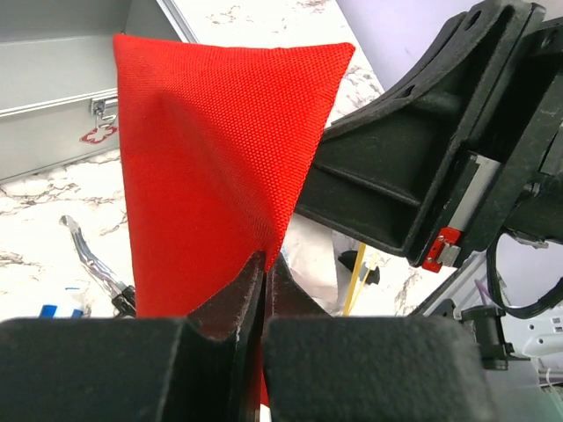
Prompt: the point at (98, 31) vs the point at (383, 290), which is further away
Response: the point at (383, 290)

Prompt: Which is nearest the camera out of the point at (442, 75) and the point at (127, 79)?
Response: the point at (442, 75)

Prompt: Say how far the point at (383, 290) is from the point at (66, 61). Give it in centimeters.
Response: about 55.8 centimeters

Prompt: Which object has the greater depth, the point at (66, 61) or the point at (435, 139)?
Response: the point at (66, 61)

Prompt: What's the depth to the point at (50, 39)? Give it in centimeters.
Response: about 40.9 centimeters

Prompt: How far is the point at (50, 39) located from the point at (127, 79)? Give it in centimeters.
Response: about 35.5 centimeters

